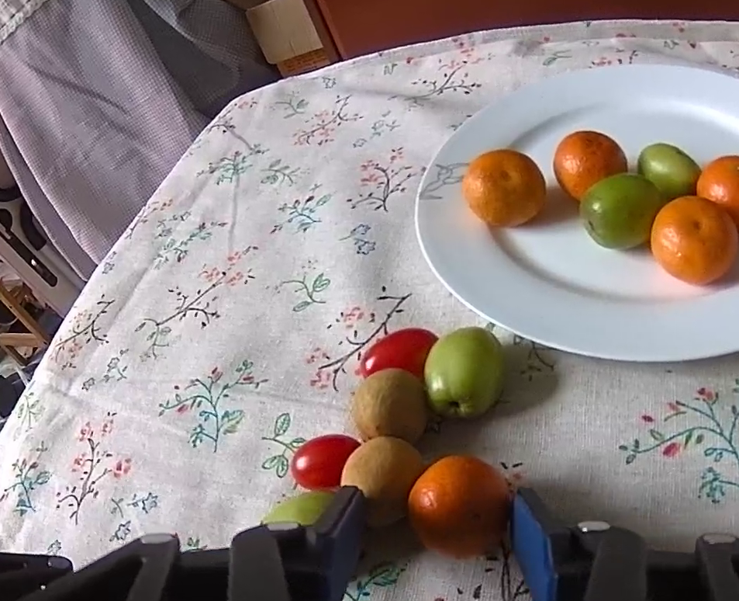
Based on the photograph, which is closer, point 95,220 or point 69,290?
point 95,220

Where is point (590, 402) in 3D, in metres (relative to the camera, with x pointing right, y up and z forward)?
(0.072, -0.033, 0.177)

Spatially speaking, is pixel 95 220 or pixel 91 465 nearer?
pixel 91 465

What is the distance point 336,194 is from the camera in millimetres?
322

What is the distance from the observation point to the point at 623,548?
8.1 cm

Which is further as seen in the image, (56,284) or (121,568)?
(56,284)

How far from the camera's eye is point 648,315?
7.26 inches

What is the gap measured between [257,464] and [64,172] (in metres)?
0.566

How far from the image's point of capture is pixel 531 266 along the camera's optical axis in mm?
225

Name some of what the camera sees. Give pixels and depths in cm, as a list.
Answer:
- glossy white plate [553,317]: 19.7 cm
- dimpled orange mandarin [457,505]: 14.7 cm

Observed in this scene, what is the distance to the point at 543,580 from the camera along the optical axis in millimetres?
92

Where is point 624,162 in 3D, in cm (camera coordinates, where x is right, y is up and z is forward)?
(10.5, 6.0, 22.1)

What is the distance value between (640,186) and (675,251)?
32 mm

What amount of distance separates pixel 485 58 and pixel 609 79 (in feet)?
0.323

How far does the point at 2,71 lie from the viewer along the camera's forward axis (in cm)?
53.7

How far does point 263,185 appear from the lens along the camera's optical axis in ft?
1.223

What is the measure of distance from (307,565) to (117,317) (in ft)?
0.913

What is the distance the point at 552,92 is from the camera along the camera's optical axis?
0.296 meters
